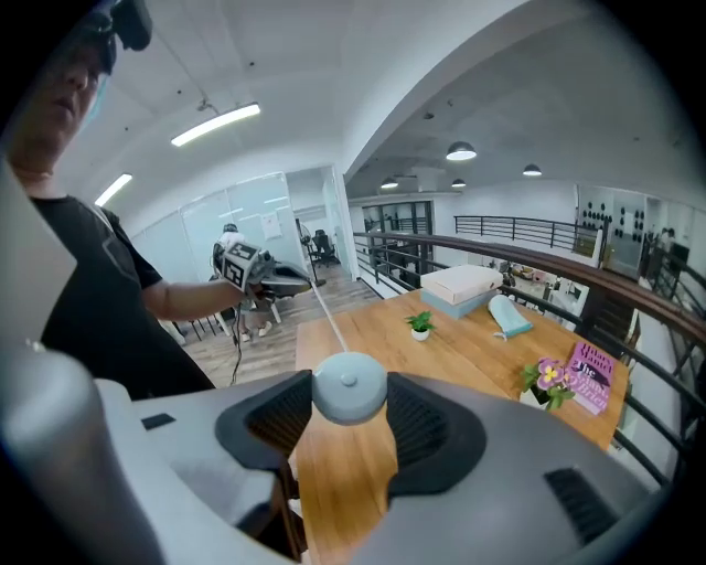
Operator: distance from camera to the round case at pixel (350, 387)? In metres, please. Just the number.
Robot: 0.10
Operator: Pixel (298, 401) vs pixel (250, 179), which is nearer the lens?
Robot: pixel (298, 401)
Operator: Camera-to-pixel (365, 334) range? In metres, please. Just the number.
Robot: 0.65
